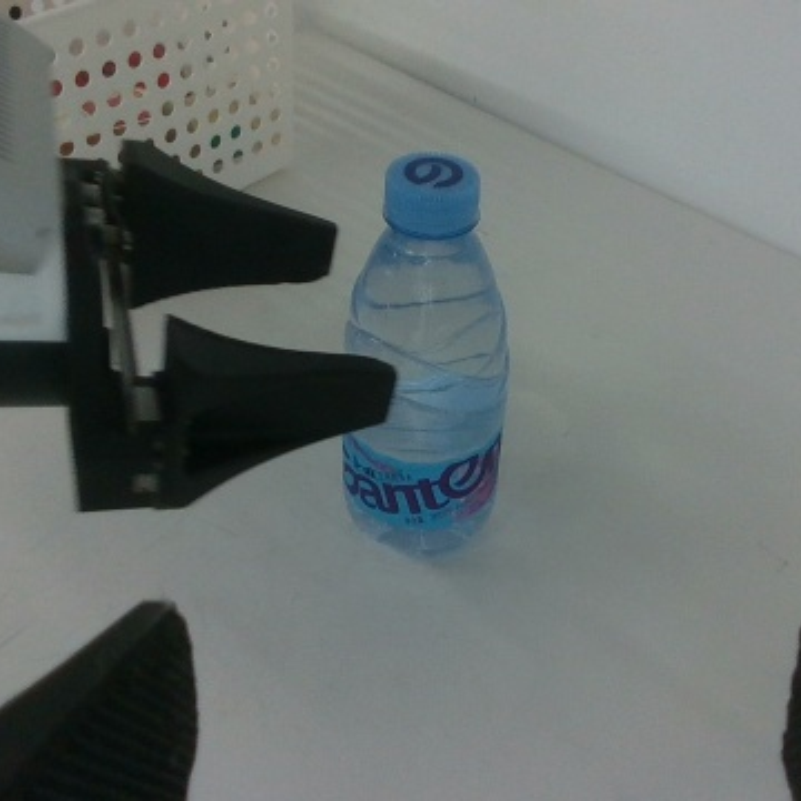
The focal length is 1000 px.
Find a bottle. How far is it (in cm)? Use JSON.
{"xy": [428, 366], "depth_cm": 34.2}
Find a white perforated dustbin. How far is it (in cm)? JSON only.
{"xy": [179, 90], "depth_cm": 54.6}
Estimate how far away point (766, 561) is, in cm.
41.7
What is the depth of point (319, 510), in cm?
43.0
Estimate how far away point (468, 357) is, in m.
0.345
